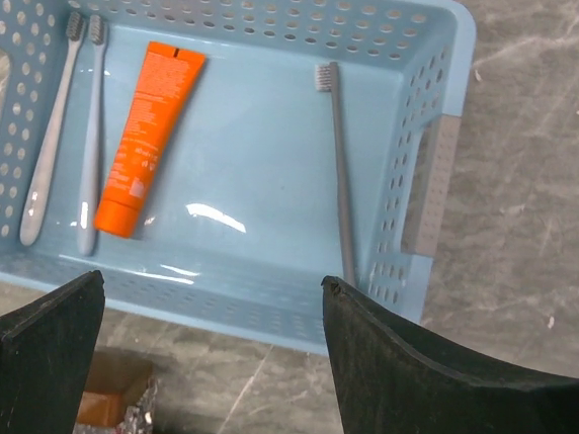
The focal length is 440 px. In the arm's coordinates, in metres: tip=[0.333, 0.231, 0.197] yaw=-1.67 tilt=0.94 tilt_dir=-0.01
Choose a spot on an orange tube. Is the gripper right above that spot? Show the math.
Orange tube: at (172, 66)
Where the gripper would land: (249, 269)
Error right in the image: about -0.056 m
Error up in the image: about 0.152 m
Image right, in the arm's axes = (cos(yaw), sin(yaw)) = (cos(-1.67), sin(-1.67)) = (-0.099, -0.995)
Image up, in the arm's axes = (-sin(yaw), cos(yaw)) = (0.995, -0.099)
Move = error right * image right + error up * image up = -0.056 * (-0.099, -0.995) + 0.152 * (0.995, -0.099) = (0.157, 0.041) m
Target = tip + move = (0.333, 0.231) + (0.157, 0.041) = (0.490, 0.272) m
Length of the move = sqrt(0.157^2 + 0.041^2) = 0.162 m
Lined up (within 0.02 m)? 0.162 >= 0.02, so no
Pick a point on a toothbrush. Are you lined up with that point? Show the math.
Toothbrush: at (40, 180)
Where the gripper would land: (249, 269)
Error right in the image: about -0.160 m
Error up in the image: about 0.067 m
Image right, in the arm's axes = (cos(yaw), sin(yaw)) = (cos(-1.67), sin(-1.67)) = (-0.099, -0.995)
Image up, in the arm's axes = (-sin(yaw), cos(yaw)) = (0.995, -0.099)
Move = error right * image right + error up * image up = -0.160 * (-0.099, -0.995) + 0.067 * (0.995, -0.099) = (0.083, 0.153) m
Target = tip + move = (0.333, 0.231) + (0.083, 0.153) = (0.416, 0.384) m
Length of the move = sqrt(0.083^2 + 0.153^2) = 0.174 m
Lined up (within 0.02 m)? 0.174 >= 0.02, so no
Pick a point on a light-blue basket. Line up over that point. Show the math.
Light-blue basket: at (229, 258)
Where the gripper would land: (249, 269)
Error right in the image: about -0.015 m
Error up in the image: about 0.009 m
Image right, in the arm's axes = (cos(yaw), sin(yaw)) = (cos(-1.67), sin(-1.67)) = (-0.099, -0.995)
Image up, in the arm's axes = (-sin(yaw), cos(yaw)) = (0.995, -0.099)
Move = error right * image right + error up * image up = -0.015 * (-0.099, -0.995) + 0.009 * (0.995, -0.099) = (0.010, 0.014) m
Target = tip + move = (0.333, 0.231) + (0.010, 0.014) = (0.343, 0.245) m
Length of the move = sqrt(0.010^2 + 0.014^2) = 0.017 m
Lined up before moving (within 0.02 m)? 0.017 < 0.02, so yes
